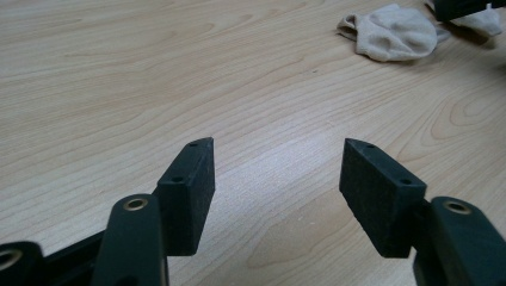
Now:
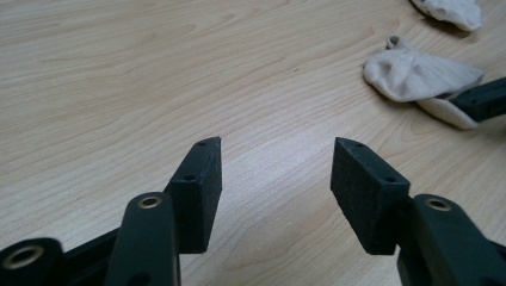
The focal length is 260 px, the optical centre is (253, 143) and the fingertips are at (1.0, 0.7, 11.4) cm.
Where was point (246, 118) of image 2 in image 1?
[266, 118]
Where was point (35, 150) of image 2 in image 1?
[60, 143]
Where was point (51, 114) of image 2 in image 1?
[75, 108]
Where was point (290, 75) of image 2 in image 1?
[309, 76]
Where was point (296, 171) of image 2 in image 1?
[317, 171]
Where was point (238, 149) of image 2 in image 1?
[259, 148]
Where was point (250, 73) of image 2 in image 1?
[269, 73]
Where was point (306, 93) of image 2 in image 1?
[325, 95]
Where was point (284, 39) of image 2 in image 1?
[302, 41]
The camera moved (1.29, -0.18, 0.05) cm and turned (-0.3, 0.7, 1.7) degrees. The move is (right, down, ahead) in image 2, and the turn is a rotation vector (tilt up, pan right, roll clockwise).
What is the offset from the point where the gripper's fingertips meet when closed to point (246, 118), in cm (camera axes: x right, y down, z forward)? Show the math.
Match in image 1: (266, 118)
Lens distortion: small
Without the rotation = (266, 118) rotated by (0.3, -0.7, -1.7) degrees = (262, 116)
Disparity in x = 262 - 246 = 16 px
Pixels from centre = 262 - 253 = 9 px
Depth = (focal length × move right - pixels from centre × move ahead) / disparity = (260 × 1.29 - 9 × 0.05) / 16 = (335.4 - 0.45) / 16 = 334.95 / 16 = 20.9 cm
Right of the camera = (x - centre x) × depth / focal length = (246 - 253) × 20.9 / 260 = -0.6 cm
Down from the camera = (y - centre y) × depth / focal length = (118 - 143) × 20.9 / 260 = -2.0 cm
Offset = (right, down, depth) - fingertips = (-0.6, -2.0, 20.9) - (1.0, 0.7, 11.4) = (-1.6, -2.7, 9.5) cm
Would the fingertips close on that exact spot? no
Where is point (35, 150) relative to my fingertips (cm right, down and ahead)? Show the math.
Match in image 1: (60, 143)
Lens distortion: small, but the shift is too small to rely on once the turn is undone
Estimated depth ≈ 16.8 cm
Right of the camera ≈ -14.3 cm
Down from the camera ≈ 0.5 cm
Offset = (right, down, depth) - fingertips = (-14.3, 0.5, 16.8) - (1.0, 0.7, 11.4) = (-15.3, -0.2, 5.4) cm
Would the fingertips close on that exact spot? no
